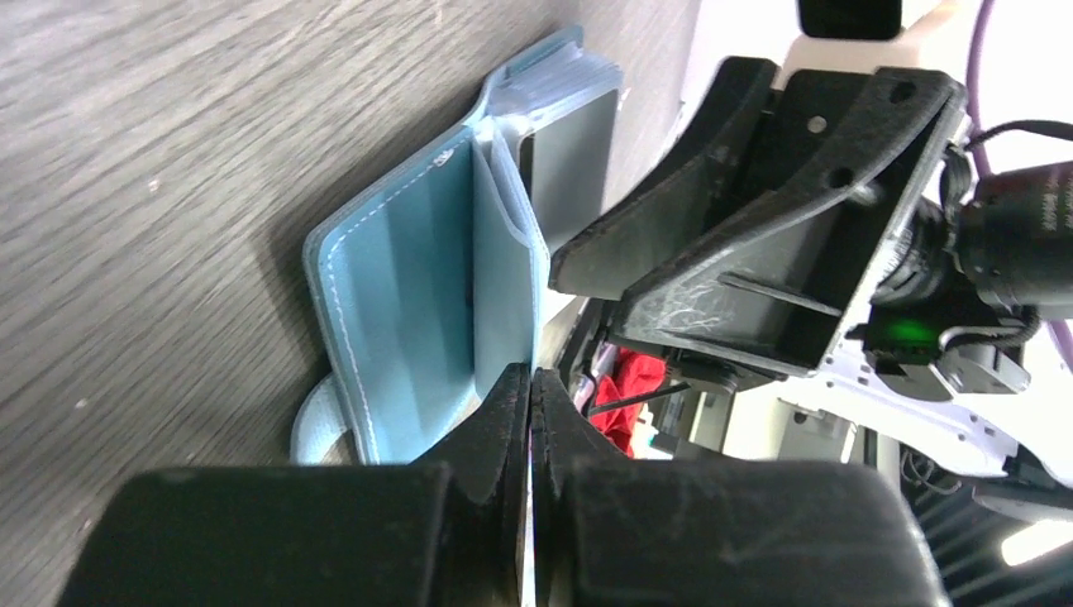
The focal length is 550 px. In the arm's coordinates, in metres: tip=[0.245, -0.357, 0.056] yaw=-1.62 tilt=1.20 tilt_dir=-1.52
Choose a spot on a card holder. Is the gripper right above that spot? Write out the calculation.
Card holder: pixel (427, 258)
Where the gripper would land: (429, 342)
Offset right in the picture ≈ 0.006 m
Offset up in the picture ≈ 0.026 m
Picture right, in the arm's axes = (cos(yaw), sin(yaw)) = (cos(-1.62), sin(-1.62)) = (-0.049, -0.999)
Picture up, in the arm's axes = (-sin(yaw), cos(yaw)) = (0.999, -0.049)
Move = offset right · picture right + offset up · picture up = 0.006 · (-0.049, -0.999) + 0.026 · (0.999, -0.049) = (0.026, -0.007) m
New position = tip + move = (0.245, -0.357) + (0.026, -0.007) = (0.271, -0.364) m
Length of the move = √(0.026² + (-0.007)²) = 0.027 m
Lined up (within 0.02 m)? 0.027 ≥ 0.02, so no
